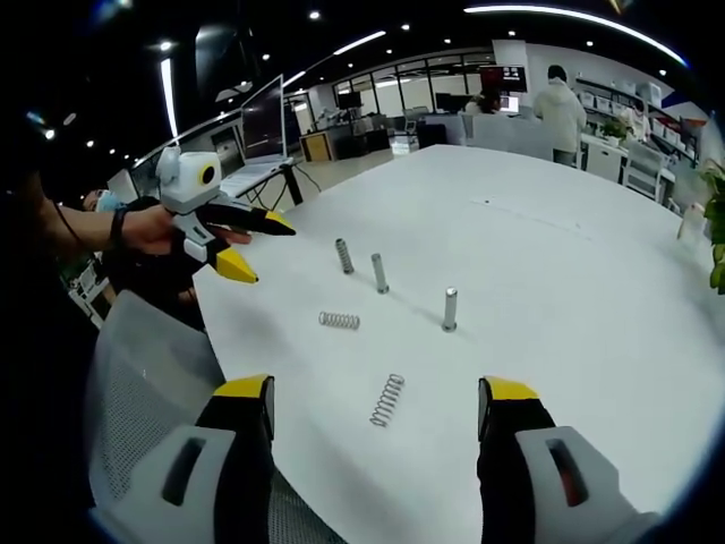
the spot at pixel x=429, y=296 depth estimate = 0.306 meters
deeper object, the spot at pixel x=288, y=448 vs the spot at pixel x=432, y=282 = the spot at pixel x=432, y=282
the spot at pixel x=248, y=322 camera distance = 0.333 meters
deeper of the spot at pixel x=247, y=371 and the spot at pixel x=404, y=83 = the spot at pixel x=404, y=83
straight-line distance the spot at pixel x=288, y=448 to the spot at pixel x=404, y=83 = 6.845 meters
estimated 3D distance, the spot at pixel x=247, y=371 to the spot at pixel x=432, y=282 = 0.276 meters
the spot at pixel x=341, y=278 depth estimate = 0.372 meters
